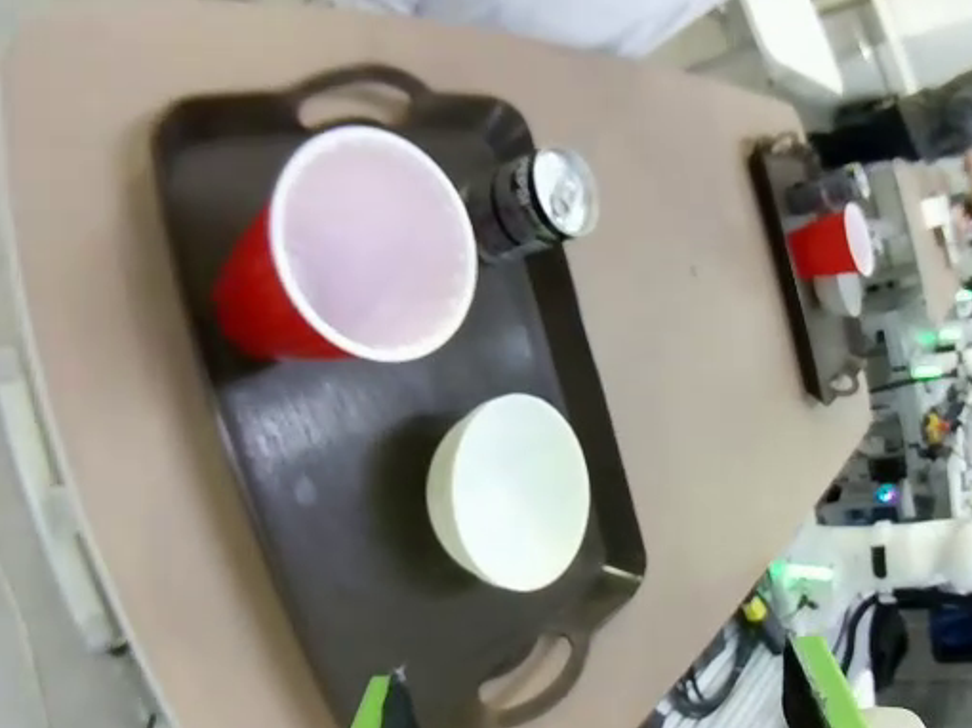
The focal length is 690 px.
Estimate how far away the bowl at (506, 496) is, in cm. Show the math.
True span: about 11.2 cm
Opposite edges: (508, 395), (508, 587)
Span in the image = 587 - 395 = 192 px
Distance = focal length * true span / span in the image = 690 * 11.2 / 192 = 40.2 cm
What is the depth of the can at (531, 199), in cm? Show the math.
True span: about 5.1 cm
Opposite edges: (518, 158), (548, 249)
Span in the image = sqrt((548 - 518)^2 + (249 - 158)^2) = 96 px
Distance = focal length * true span / span in the image = 690 * 5.1 / 96 = 36.7 cm
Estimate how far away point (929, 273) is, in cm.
213.1
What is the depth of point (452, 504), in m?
0.362
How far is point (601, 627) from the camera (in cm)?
49.6
